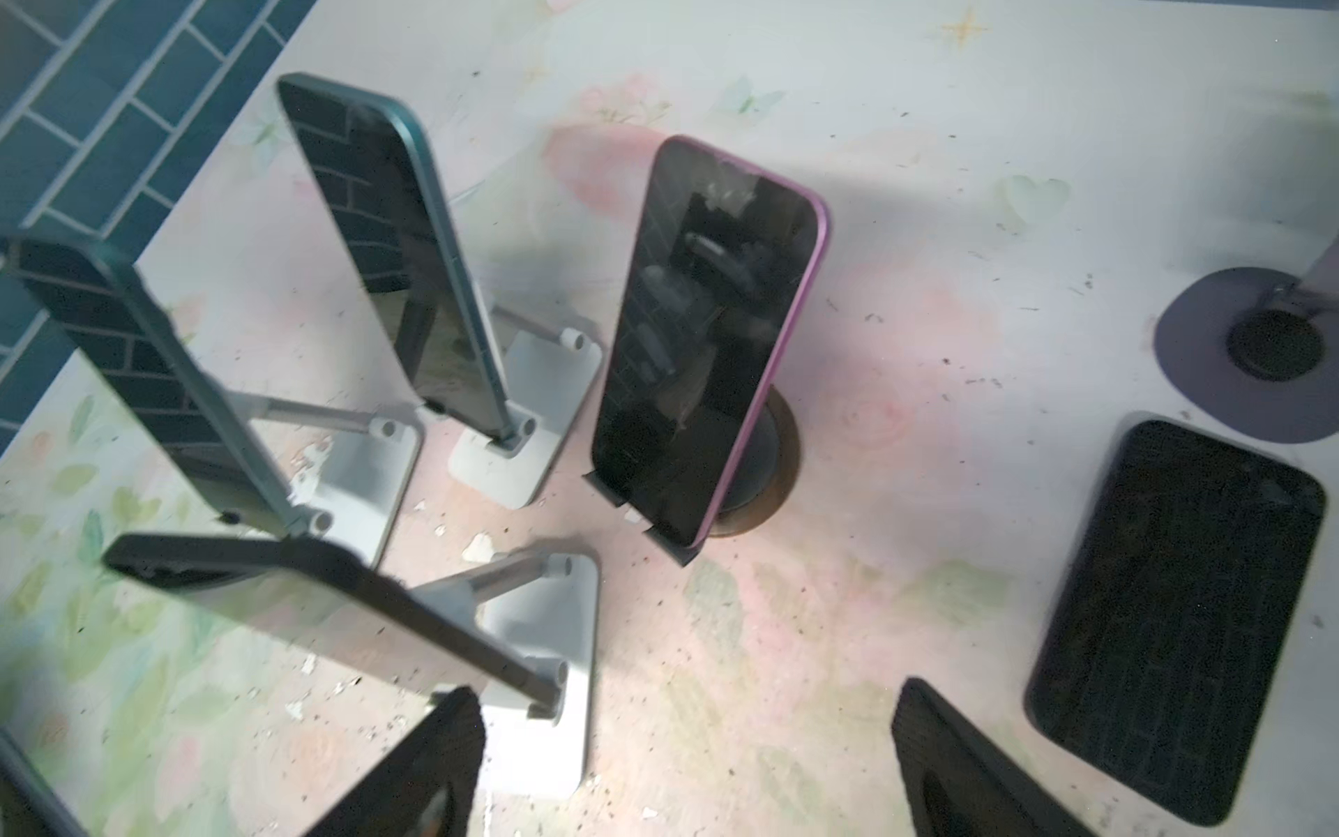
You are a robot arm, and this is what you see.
### Find the depth of the hinged white stand at (x=551, y=367). (Unit: m)
0.309

### Compute the real length of the purple phone at (x=732, y=234). (Unit: m)
0.145

